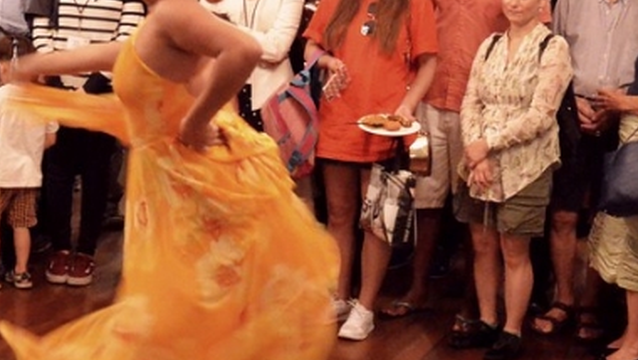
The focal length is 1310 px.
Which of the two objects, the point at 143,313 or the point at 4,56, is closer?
the point at 143,313

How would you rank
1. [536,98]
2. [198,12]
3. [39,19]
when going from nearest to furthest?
1. [198,12]
2. [536,98]
3. [39,19]

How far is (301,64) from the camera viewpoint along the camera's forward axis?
228 inches

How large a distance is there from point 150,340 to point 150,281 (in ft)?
0.50

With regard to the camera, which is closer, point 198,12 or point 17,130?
point 198,12

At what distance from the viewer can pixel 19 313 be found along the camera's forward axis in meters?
5.14

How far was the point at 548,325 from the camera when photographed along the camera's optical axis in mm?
5194

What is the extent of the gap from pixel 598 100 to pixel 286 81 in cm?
126

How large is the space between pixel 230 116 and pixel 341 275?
6.30 ft

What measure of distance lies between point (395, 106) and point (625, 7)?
3.05ft

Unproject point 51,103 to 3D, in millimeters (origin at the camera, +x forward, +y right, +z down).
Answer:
(3585, -737, -210)

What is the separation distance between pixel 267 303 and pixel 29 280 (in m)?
2.36

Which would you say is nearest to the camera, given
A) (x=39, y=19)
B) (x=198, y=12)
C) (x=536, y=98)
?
(x=198, y=12)

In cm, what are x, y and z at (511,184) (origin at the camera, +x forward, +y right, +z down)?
(477, 70, 2)

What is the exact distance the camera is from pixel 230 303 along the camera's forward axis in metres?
3.32

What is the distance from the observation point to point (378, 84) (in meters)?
5.01

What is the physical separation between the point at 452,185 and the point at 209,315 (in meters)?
2.07

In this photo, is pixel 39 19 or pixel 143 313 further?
pixel 39 19

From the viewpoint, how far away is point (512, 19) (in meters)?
4.78

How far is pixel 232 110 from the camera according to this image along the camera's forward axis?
3577mm

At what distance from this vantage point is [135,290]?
333 centimetres

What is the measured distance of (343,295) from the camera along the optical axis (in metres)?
5.34

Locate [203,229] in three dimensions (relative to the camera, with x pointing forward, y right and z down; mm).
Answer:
(3313, -292, 126)
